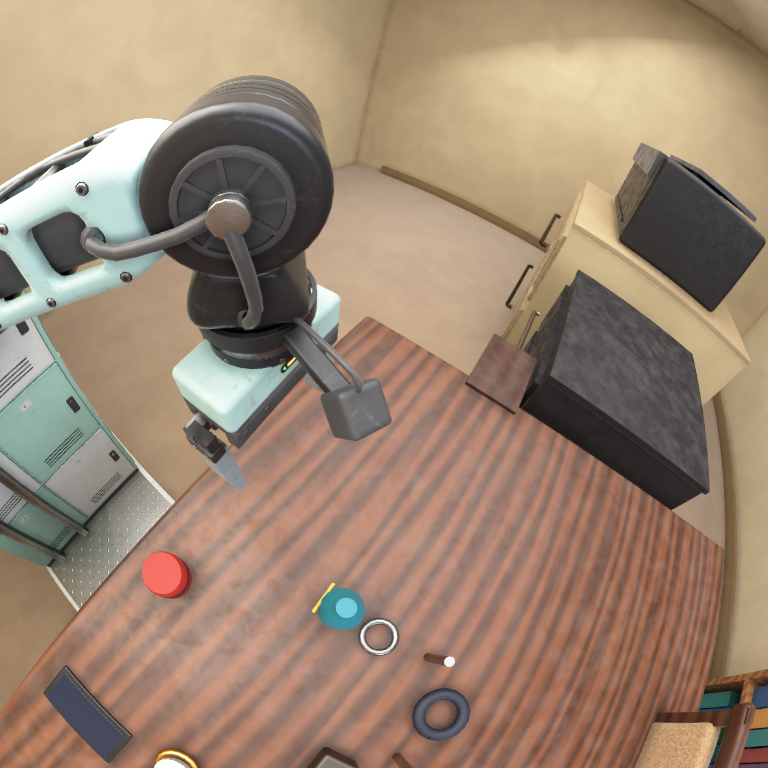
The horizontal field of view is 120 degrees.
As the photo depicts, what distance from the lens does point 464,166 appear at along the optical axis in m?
3.108

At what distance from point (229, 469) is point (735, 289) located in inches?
160.40

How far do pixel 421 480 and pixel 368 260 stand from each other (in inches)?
80.67

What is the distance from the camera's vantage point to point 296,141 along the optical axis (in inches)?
3.70

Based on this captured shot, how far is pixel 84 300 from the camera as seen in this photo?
170.4 cm

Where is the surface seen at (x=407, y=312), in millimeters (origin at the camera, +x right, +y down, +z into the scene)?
(142, -431, 2170)

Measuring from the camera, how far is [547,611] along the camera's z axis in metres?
0.545

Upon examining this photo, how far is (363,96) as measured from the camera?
2.980m

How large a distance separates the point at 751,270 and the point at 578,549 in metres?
3.564

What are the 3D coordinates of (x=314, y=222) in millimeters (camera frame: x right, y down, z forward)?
(-25, -58, 121)

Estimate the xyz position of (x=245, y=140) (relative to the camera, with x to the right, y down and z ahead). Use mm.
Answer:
(-42, -75, 89)

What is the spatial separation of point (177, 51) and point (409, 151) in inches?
100.12

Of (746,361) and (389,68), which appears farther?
(389,68)

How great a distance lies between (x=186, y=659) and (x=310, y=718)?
0.682ft

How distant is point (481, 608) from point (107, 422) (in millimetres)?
1652

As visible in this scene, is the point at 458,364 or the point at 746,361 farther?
the point at 458,364

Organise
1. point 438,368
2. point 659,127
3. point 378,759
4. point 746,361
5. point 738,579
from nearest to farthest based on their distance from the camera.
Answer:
point 378,759, point 438,368, point 746,361, point 738,579, point 659,127

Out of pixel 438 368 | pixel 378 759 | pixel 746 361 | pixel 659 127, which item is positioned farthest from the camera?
pixel 659 127

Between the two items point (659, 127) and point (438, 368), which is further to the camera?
point (659, 127)

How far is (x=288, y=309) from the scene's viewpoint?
160 millimetres

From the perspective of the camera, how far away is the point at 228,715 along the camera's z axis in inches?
13.74

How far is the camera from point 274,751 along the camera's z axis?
327 millimetres

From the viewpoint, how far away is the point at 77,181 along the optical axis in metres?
0.081
